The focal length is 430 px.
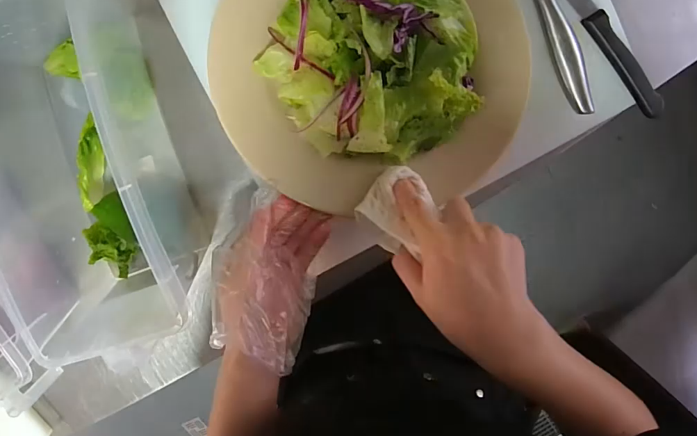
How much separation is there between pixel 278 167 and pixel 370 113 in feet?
0.29

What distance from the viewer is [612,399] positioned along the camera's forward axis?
252 mm

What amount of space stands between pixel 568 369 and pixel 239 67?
33.1 cm

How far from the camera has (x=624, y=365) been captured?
0.96 m

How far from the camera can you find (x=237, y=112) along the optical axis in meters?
0.32

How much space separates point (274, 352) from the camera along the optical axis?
30.0 centimetres

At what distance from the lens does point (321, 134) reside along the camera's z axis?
331 mm

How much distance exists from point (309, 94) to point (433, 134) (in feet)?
0.33

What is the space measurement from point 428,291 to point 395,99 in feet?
0.47

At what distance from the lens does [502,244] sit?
0.913 feet

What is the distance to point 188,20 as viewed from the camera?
12.25 inches

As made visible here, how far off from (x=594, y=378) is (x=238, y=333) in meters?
0.26

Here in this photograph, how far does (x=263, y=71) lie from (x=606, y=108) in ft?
1.09

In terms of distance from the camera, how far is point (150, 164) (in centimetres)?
36.1

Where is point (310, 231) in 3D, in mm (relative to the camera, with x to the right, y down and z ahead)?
(-31, 11, 356)

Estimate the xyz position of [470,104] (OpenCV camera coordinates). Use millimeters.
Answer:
(101, -94, 336)

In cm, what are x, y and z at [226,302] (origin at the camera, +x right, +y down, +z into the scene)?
(-8.7, 5.9, 29.1)

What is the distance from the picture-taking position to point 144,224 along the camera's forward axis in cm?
24.3
